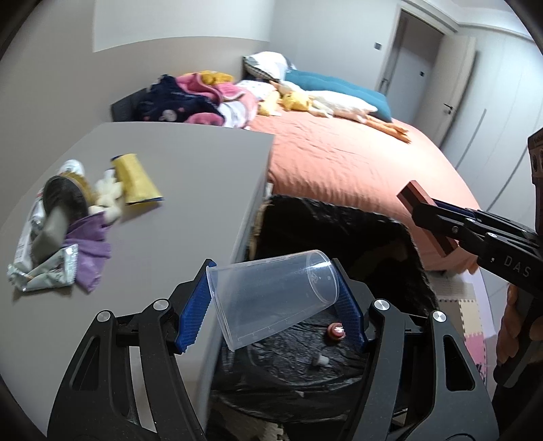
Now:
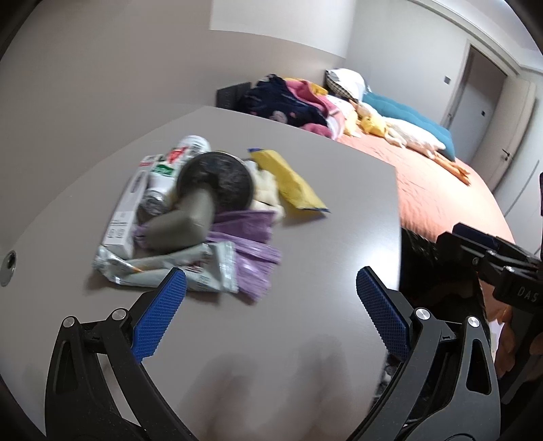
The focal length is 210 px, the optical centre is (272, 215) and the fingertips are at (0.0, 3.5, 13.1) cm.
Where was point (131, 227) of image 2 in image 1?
[27, 247]
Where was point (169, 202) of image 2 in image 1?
[43, 222]
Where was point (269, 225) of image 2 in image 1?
[102, 224]
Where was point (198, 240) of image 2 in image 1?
[57, 247]
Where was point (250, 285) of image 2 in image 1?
[85, 278]
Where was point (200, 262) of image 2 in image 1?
[61, 264]
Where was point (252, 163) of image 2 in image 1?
[111, 171]
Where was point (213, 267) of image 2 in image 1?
[64, 267]
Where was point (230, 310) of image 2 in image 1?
[75, 300]
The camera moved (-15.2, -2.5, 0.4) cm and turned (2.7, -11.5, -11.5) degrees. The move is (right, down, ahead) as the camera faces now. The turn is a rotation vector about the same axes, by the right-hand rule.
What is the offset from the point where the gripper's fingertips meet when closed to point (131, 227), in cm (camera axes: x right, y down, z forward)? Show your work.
In image 1: (27, 247)
Lens distortion: too large to triangulate
Estimated depth ≈ 17.6 cm
Right of the camera ≈ -14.2 cm
Down from the camera ≈ 1.2 cm
From the fingertips = (right, down, depth) − fingertips = (-14.2, 1.2, 17.6) − (0.0, 3.5, 13.1) = (-14.2, -2.3, 4.5) cm
Between the fingers? no
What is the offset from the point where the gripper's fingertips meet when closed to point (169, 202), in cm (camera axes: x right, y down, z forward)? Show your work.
In image 1: (43, 222)
Lens distortion: too large to triangulate
Estimated depth ≈ 19.5 cm
Right of the camera ≈ -10.5 cm
Down from the camera ≈ -1.4 cm
From the fingertips = (right, down, depth) − fingertips = (-10.5, -1.4, 19.5) − (0.0, 3.5, 13.1) = (-10.5, -4.9, 6.4) cm
Between the fingers? no
